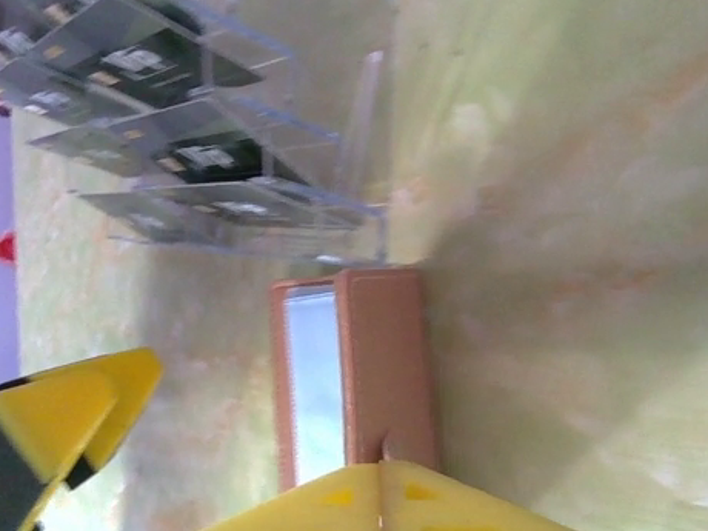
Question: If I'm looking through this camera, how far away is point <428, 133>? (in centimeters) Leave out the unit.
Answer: 20.8

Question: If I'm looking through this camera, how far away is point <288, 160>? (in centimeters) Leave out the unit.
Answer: 20.0

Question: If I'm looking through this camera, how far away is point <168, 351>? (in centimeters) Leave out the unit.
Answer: 36.3

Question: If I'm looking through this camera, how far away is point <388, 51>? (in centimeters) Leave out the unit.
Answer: 22.2

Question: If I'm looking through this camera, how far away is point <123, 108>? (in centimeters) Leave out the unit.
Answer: 26.8

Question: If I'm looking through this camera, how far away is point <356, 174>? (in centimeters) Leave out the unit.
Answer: 23.6

